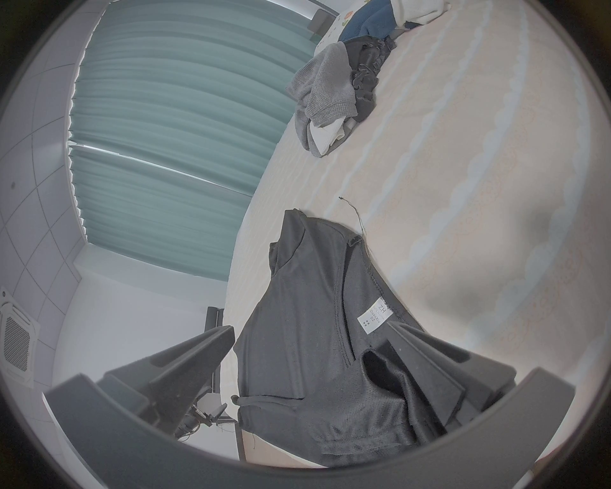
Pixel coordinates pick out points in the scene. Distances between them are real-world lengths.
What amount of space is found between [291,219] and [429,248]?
0.806ft

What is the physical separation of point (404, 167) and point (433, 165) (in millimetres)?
34

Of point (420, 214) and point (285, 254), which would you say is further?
point (285, 254)

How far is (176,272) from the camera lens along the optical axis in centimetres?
215.6

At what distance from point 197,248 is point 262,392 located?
216.8cm

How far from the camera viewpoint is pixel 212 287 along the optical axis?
236.0 centimetres

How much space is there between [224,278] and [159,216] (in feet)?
4.511

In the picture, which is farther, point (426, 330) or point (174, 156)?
point (174, 156)

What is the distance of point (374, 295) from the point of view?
0.147 m

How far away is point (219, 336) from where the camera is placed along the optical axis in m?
0.073

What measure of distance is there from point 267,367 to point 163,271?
2.753 m

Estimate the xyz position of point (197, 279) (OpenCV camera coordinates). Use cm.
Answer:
(-171.5, 54.8, 230.1)

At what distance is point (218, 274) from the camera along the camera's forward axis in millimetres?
2408

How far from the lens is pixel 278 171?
2.295 feet

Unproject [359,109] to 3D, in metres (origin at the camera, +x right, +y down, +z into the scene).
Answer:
(0.090, -0.224, 0.219)

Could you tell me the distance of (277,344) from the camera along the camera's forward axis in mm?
276

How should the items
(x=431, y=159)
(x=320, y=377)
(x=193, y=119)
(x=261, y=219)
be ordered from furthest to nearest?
(x=193, y=119) → (x=261, y=219) → (x=320, y=377) → (x=431, y=159)

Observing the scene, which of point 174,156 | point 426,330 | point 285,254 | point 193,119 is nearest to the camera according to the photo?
point 426,330

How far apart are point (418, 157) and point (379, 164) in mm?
54

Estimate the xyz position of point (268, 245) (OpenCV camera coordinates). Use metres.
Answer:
(-0.113, 0.004, 0.494)

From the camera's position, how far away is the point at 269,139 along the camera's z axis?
1.288 meters

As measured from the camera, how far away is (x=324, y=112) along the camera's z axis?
226 millimetres

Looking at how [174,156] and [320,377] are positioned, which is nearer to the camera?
[320,377]
